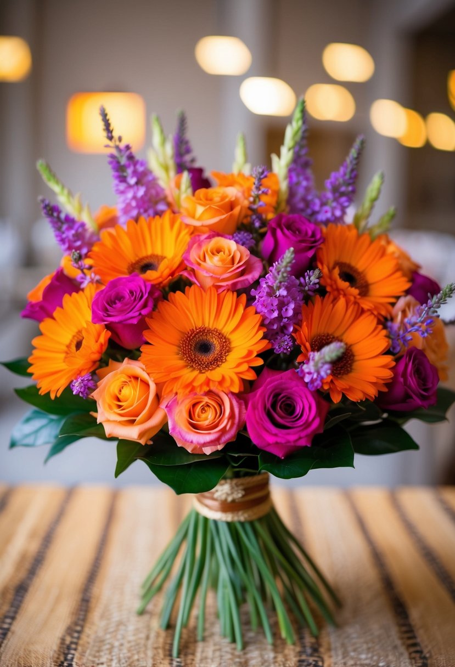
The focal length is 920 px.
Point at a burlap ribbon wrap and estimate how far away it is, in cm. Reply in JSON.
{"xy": [236, 499], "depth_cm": 80.8}
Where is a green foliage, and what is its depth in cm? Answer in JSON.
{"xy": [312, 456], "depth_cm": 73.1}
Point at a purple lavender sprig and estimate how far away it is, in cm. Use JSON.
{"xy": [131, 180], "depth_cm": 78.9}
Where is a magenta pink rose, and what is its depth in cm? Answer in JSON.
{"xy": [284, 412], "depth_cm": 70.0}
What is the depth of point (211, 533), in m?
0.845
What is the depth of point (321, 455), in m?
0.732
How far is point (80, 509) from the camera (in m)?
1.063
